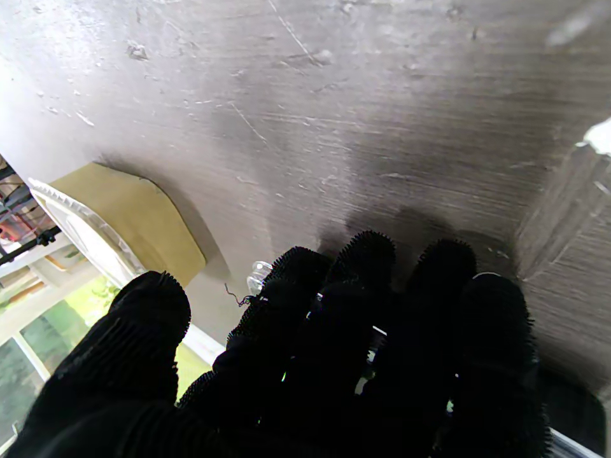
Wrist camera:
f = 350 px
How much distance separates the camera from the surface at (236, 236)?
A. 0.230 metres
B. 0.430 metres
A
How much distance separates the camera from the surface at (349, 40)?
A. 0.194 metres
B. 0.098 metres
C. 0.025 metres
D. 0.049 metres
B
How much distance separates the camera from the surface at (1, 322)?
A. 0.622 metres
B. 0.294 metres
A
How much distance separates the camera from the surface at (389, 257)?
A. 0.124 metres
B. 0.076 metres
A
